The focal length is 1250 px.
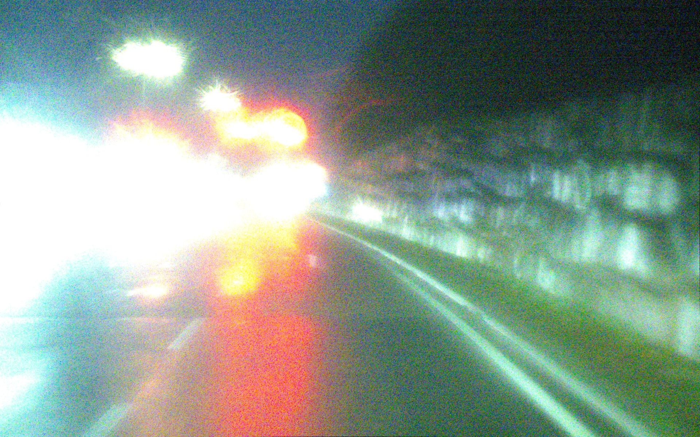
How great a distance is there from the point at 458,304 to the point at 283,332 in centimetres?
365

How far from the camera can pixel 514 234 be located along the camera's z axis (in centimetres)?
2123

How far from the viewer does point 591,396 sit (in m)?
9.10

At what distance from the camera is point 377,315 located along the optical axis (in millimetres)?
15015

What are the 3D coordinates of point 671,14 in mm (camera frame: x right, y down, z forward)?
(5625, -3455, 21691)

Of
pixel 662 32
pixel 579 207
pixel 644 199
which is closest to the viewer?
pixel 644 199

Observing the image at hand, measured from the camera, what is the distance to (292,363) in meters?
11.0

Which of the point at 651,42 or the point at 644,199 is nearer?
the point at 644,199

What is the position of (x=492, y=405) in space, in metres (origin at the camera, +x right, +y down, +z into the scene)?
(1.02, 1.34, 8.82)

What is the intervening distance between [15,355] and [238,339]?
2179 millimetres

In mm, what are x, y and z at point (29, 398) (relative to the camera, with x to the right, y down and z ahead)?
(-2316, 1337, 9096)

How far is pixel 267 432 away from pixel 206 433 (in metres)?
0.40

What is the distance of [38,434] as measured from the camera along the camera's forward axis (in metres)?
7.68

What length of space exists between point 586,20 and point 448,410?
2015 centimetres

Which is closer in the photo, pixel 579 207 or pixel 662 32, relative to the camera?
pixel 579 207

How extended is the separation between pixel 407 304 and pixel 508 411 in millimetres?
7831

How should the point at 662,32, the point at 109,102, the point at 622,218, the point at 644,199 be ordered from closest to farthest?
the point at 644,199 < the point at 622,218 < the point at 662,32 < the point at 109,102

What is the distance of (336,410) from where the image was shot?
340 inches

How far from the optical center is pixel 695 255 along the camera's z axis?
10286 mm

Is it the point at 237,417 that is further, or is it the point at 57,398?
the point at 57,398

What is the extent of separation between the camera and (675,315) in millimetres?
10582

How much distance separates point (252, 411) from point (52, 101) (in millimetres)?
48662

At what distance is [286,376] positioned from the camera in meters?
10.1
